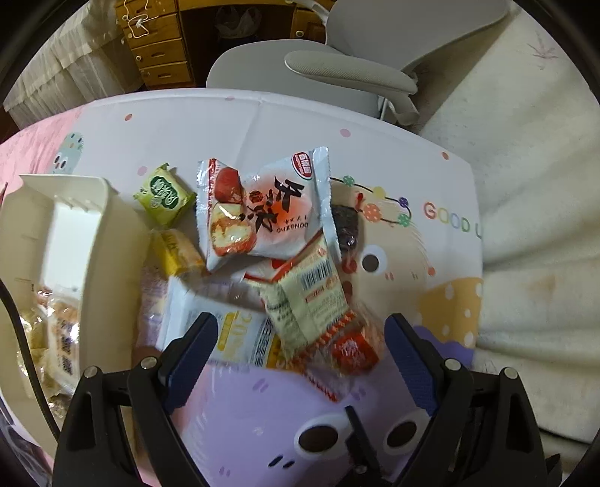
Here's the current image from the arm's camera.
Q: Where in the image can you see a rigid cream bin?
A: x=105, y=232
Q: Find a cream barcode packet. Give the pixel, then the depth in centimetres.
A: x=308, y=300, 15.7cm
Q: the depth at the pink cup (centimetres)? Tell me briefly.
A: There isn't a pink cup in this view.
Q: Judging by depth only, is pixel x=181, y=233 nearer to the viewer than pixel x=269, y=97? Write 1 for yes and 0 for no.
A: 1
